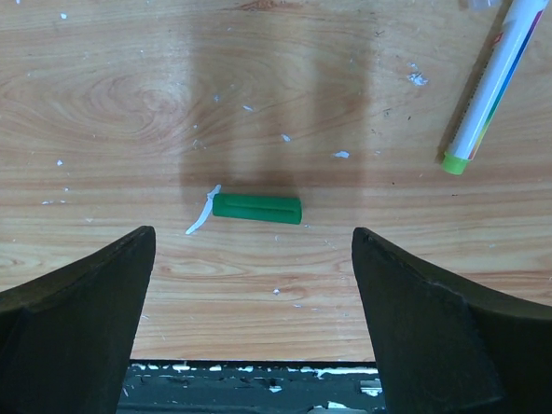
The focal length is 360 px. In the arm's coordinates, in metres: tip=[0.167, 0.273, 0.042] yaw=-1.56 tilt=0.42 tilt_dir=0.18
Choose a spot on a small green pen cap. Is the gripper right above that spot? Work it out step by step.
Small green pen cap: pixel (278, 209)
Where the gripper would land: (244, 211)
Offset right in the image ≈ 0.015 m
Offset up in the image ≈ 0.001 m
Image right, in the arm's axes = (cos(yaw), sin(yaw)) = (cos(-1.56), sin(-1.56)) = (0.011, -1.000)
Image up, in the arm's axes = (-sin(yaw), cos(yaw)) = (1.000, 0.011)
Move = offset right × image right + offset up × image up = 0.015 × (0.011, -1.000) + 0.001 × (1.000, 0.011) = (0.001, -0.015) m
New position = tip + move = (0.167, 0.273) + (0.001, -0.015) = (0.168, 0.258) m
Distance to move = √(0.001² + (-0.015)²) = 0.015 m
Lined up (within 0.02 m)? 0.015 < 0.02, so yes
